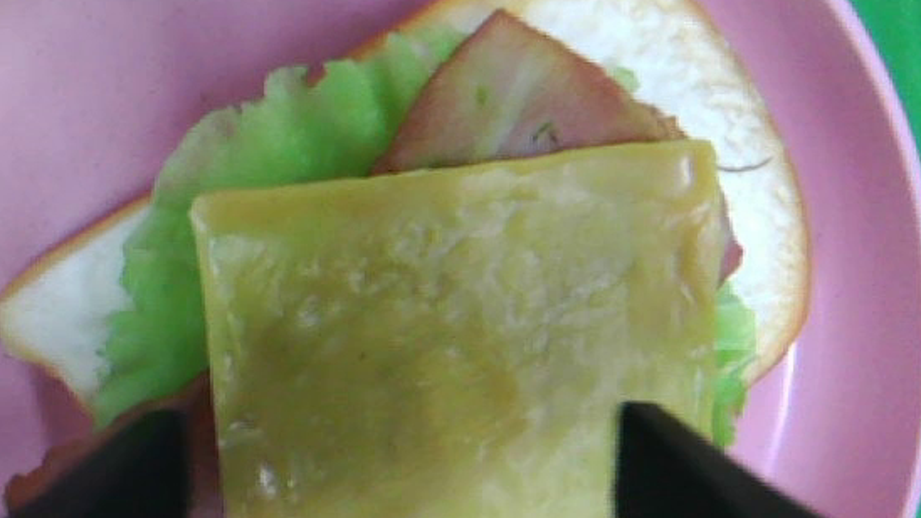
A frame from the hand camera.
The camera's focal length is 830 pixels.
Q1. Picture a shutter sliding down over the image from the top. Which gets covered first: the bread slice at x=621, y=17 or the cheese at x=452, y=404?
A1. The bread slice

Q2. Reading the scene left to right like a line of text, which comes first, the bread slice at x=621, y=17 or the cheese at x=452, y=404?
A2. The cheese

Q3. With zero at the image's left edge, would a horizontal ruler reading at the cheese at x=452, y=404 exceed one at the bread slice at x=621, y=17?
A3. No

